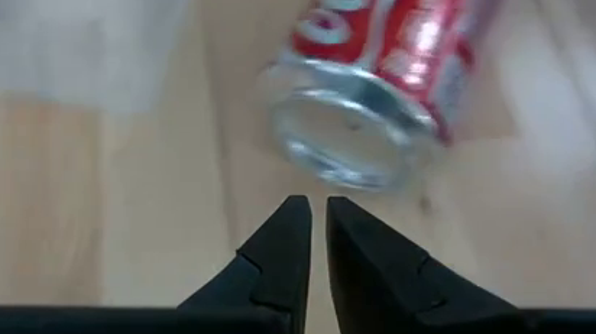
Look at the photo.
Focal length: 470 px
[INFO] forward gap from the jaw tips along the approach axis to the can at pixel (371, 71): 5.0 cm.
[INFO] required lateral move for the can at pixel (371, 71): Right.
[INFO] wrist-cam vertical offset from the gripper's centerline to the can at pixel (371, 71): Up: 2.3 cm.
